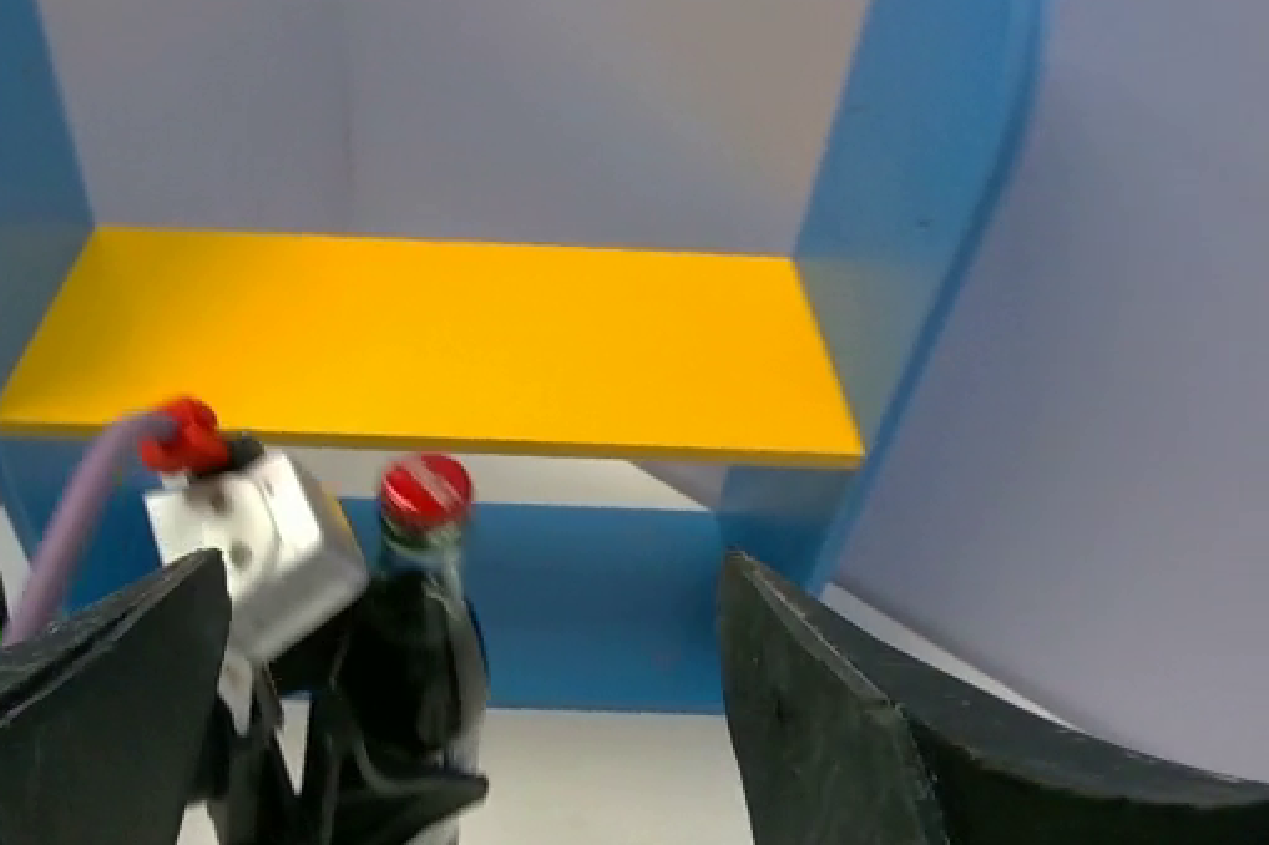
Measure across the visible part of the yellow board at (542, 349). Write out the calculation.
Actual size: about 48.7 cm
Endpoints: (39, 328), (829, 362)
Apparent size = sqrt((829 - 39)^2 + (362 - 328)^2) = 791 px
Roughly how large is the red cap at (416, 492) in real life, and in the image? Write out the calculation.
Actual size: about 2.6 cm
Endpoints: (382, 492), (472, 492)
Apparent size = 472 - 382 = 90 px
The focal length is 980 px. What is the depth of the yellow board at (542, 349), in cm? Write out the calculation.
Distance = focal length * actual size / apparent size = 980 * 48.7 / 791 = 60.3 cm
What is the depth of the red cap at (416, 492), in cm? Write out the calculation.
Distance = focal length * actual size / apparent size = 980 * 2.6 / 90 = 28.3 cm
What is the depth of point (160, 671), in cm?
12.2
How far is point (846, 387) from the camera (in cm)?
58.3
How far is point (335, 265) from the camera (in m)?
0.659
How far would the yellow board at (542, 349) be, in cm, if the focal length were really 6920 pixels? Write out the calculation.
Distance = focal length * actual size / apparent size = 6920 * 48.7 / 791 = 426.0 cm
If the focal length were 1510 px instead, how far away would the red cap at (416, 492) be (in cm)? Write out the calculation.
Distance = focal length * actual size / apparent size = 1510 * 2.6 / 90 = 43.6 cm
